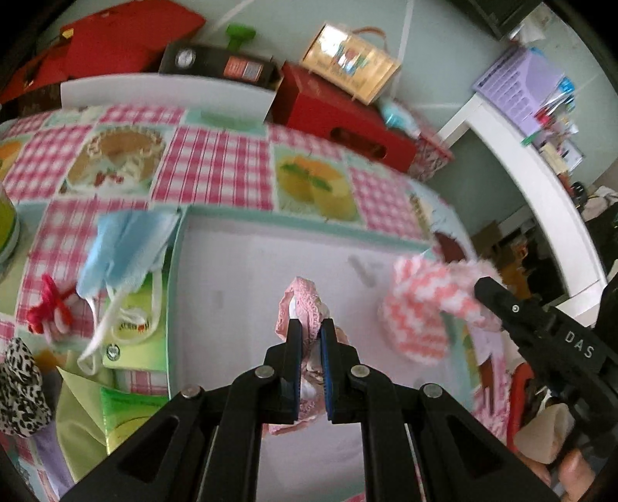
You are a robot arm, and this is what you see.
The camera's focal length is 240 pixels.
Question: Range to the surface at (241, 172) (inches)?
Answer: Approximately 9.3 inches.

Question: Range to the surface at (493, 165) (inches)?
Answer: Approximately 32.4 inches.

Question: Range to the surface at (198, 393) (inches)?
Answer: Approximately 2.5 inches.

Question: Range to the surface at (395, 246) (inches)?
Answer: Approximately 10.8 inches.

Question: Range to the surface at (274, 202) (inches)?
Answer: Approximately 9.4 inches.

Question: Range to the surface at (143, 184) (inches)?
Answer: Approximately 6.9 inches.

